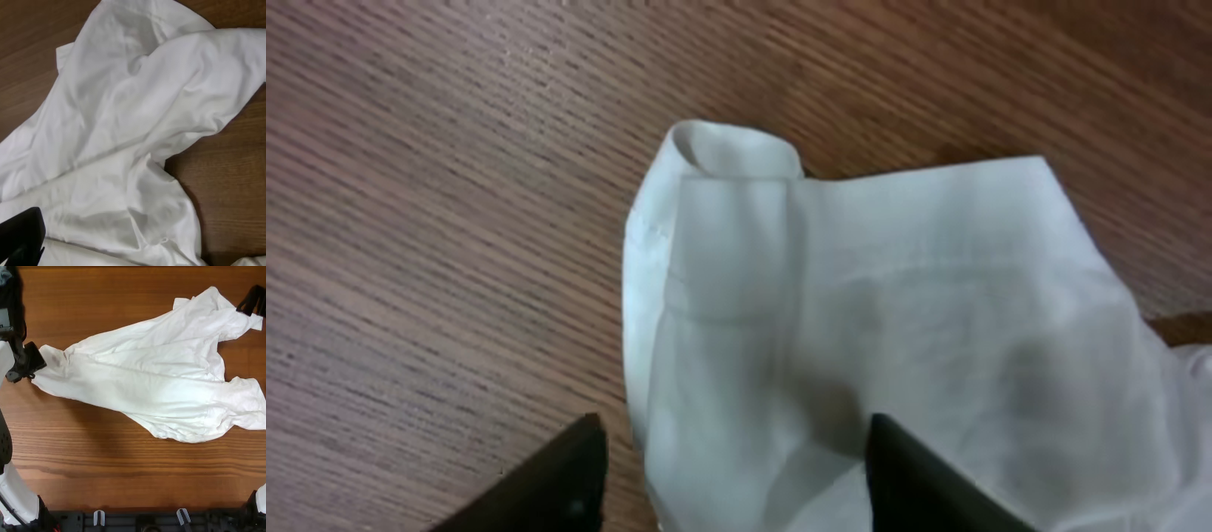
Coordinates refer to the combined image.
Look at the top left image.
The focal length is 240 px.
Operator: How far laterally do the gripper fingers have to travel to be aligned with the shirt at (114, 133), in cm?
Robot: 5.9 centimeters to the left
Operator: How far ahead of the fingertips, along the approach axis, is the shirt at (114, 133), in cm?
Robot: about 18.6 centimeters
